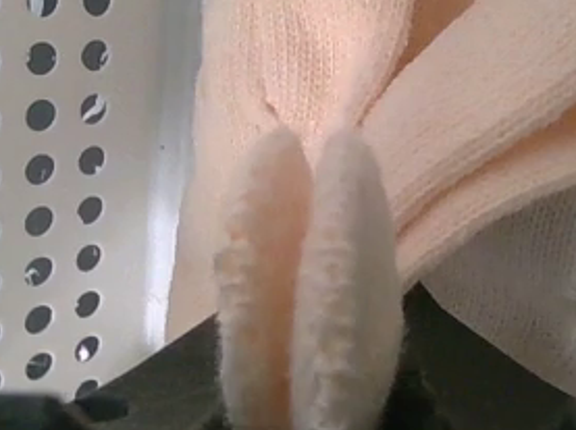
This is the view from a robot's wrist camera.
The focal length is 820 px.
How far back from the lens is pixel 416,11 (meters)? 0.133 meters
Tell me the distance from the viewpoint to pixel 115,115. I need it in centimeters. 23.3 centimeters
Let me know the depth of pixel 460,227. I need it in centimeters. 11.1 centimeters
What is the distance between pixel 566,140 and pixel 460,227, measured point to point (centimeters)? 1.9 centimeters
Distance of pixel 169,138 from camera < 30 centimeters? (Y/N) Y
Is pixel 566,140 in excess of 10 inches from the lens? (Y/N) N
